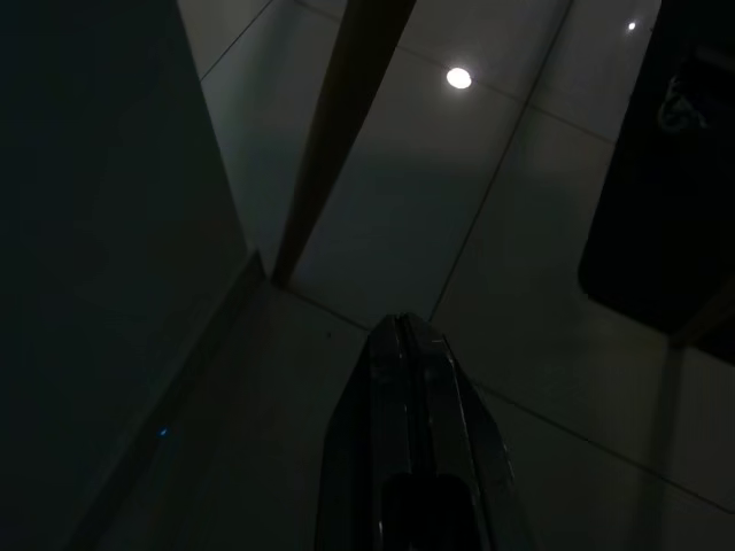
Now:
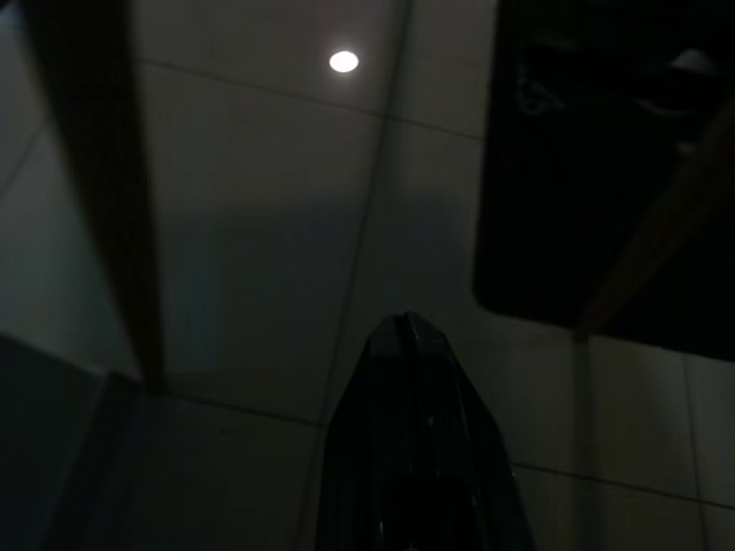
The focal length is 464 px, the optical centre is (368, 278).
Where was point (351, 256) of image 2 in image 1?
[471, 217]
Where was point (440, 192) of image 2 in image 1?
[565, 180]
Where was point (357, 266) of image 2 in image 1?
[474, 227]
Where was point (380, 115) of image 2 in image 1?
[522, 100]
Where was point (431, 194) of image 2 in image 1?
[555, 180]
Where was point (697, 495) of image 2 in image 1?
out of view
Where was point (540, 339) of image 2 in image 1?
[635, 336]
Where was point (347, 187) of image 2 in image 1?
[478, 156]
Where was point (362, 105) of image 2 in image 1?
[506, 87]
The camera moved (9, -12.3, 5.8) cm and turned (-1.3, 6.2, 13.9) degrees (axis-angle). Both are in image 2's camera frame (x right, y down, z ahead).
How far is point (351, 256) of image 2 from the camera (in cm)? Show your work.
In image 1: (471, 217)
Lens distortion: small
Without the rotation = (471, 217) rotated by (1.3, -6.2, -13.9) degrees = (402, 191)
Parallax in y = 191 - 256 = -65 px
Pixels from centre = 191 - 278 = -87 px
Depth = (focal length * move down - pixels from centre * move ahead) / parallax = (464 * (-12.3) - (-87) * 5.8) / (-65) = (-5707.2 - (-504.6)) / (-65) = -5202.6 / (-65) = 80.0 cm
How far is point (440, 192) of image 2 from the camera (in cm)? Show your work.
In image 1: (565, 180)
Lens distortion: small
Without the rotation = (565, 180) rotated by (1.3, -6.2, -13.9) degrees = (480, 135)
Parallax in y = 135 - 192 = -57 px
Pixels from centre = 135 - 278 = -143 px
Depth = (focal length * move down - pixels from centre * move ahead) / parallax = (464 * (-12.3) - (-143) * 5.8) / (-57) = (-5707.2 - (-829.4)) / (-57) = -4877.8 / (-57) = 85.6 cm
